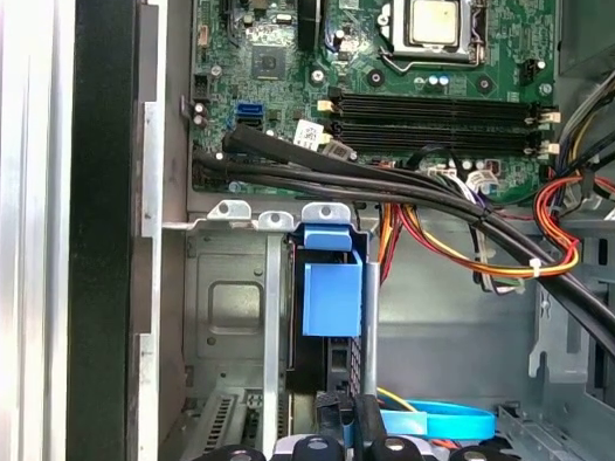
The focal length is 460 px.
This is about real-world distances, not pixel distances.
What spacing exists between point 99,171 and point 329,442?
0.105 m

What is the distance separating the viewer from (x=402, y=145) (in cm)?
29.9

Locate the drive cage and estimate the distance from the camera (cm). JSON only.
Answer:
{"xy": [233, 318], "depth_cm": 31.8}

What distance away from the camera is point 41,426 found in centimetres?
31.6

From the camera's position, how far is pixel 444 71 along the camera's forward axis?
12.14 inches

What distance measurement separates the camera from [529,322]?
0.331 metres

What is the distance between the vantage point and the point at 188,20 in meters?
0.295

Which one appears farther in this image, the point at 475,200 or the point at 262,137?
the point at 475,200

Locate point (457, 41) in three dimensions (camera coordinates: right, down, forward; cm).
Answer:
(10.0, -12.6, 30.3)

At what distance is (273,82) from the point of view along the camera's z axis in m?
0.304

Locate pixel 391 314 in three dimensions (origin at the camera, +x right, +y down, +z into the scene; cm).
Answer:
(5.9, 5.9, 32.6)

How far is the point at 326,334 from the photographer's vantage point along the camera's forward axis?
165mm

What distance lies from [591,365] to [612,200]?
112mm

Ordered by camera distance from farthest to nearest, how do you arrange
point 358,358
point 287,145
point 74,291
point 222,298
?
1. point 222,298
2. point 287,145
3. point 358,358
4. point 74,291

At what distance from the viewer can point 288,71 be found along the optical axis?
304 millimetres

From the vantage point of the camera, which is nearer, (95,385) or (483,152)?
(95,385)

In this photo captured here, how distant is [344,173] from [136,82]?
11.8 cm

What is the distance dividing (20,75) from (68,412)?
261 millimetres
